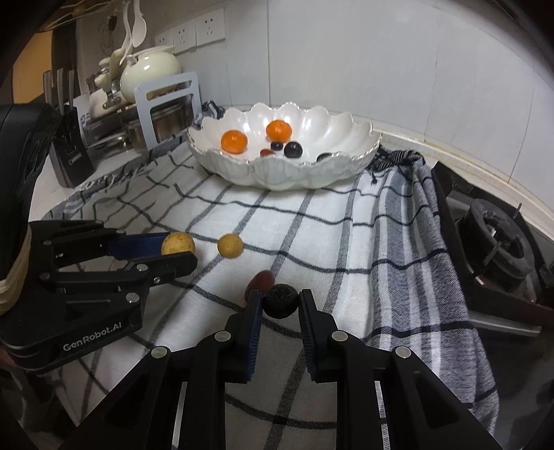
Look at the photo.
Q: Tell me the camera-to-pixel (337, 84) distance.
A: 328mm
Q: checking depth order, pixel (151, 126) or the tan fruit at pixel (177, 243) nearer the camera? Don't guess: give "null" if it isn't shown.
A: the tan fruit at pixel (177, 243)
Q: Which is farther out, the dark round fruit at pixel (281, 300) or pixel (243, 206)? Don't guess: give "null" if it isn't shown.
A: pixel (243, 206)
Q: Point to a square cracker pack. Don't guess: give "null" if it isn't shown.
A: null
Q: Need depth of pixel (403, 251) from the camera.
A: 179mm
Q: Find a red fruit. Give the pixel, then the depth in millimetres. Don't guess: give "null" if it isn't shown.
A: (261, 281), 157mm
